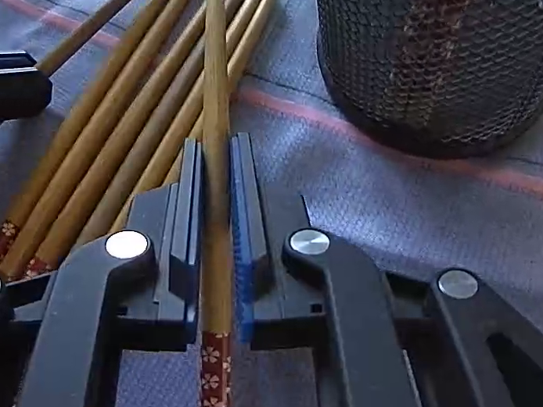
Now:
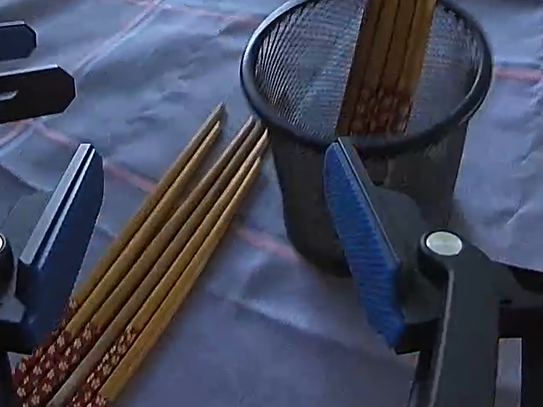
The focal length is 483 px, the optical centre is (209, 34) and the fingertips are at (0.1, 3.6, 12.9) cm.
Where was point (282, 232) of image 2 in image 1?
[321, 91]
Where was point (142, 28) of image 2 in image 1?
out of view
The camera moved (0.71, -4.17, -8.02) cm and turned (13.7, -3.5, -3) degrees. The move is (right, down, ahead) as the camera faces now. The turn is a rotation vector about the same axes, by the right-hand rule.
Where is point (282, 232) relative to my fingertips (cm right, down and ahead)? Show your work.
In image 1: (321, 91)
Lens distortion: noticeable, but triangulation still works here
With the camera's turn undone = (321, 91) rotated by (-13.7, 3.5, 3) degrees = (354, 223)
Shift in x = 354 - 282 = 72 px
Pixels from centre = 354 - 209 = 145 px
Depth = (focal length * move right - pixels from centre * move ahead) / shift = (483 * 0.71 - 145 * (-8.02)) / 72 = (342.93 - (-1162.9)) / 72 = 1505.83 / 72 = 20.9 cm
Right of the camera ~ 3.4 cm
Down from the camera ~ 9.2 cm
Offset = (right, down, depth) - fingertips = (3.4, 9.2, 20.9) - (0.1, 3.6, 12.9) = (3.3, 5.6, 8.0) cm
Between the fingers? no
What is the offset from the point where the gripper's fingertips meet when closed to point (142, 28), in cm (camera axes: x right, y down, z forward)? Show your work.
In image 1: out of view, so can't triangulate
Depth by eye ~ 38.8 cm
Right of the camera = (x - centre x) * depth / focal length = (142 - 209) * 38.8 / 483 = -5.4 cm
Down from the camera = (y - centre y) * depth / focal length = (28 - 34) * 38.8 / 483 = -0.5 cm
Offset = (right, down, depth) - fingertips = (-5.4, -0.5, 38.8) - (0.1, 3.6, 12.9) = (-5.5, -4.1, 25.9) cm
Between the fingers? no
